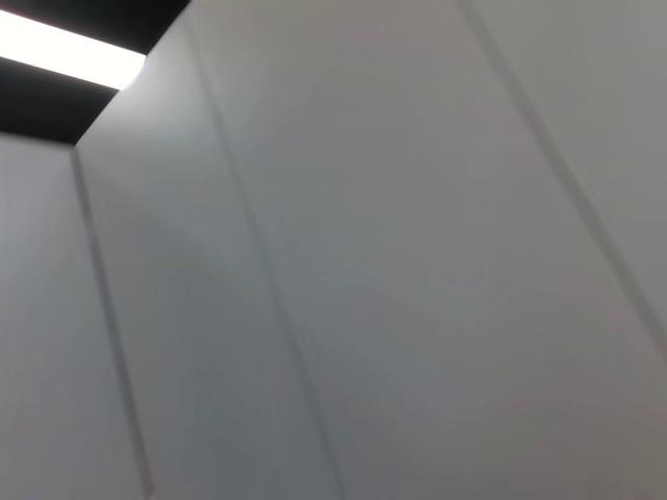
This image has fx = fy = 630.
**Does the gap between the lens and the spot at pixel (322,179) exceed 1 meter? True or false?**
false

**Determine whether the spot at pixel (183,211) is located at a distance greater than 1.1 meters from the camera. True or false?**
false

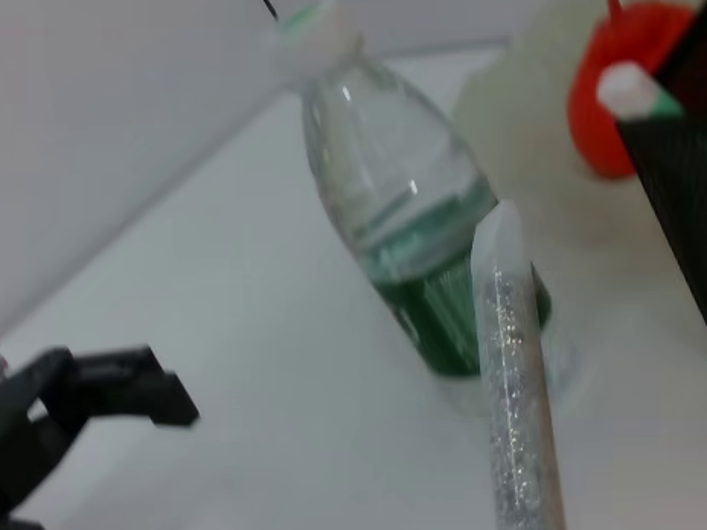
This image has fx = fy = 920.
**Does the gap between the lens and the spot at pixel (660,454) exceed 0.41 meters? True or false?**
false

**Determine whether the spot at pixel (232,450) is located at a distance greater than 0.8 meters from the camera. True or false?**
false

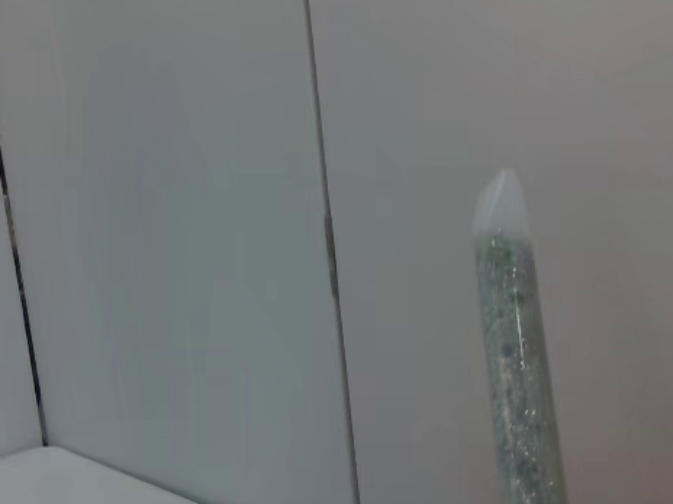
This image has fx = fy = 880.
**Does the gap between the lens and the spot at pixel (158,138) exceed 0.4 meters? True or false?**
true

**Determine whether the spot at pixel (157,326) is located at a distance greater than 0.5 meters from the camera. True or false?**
true

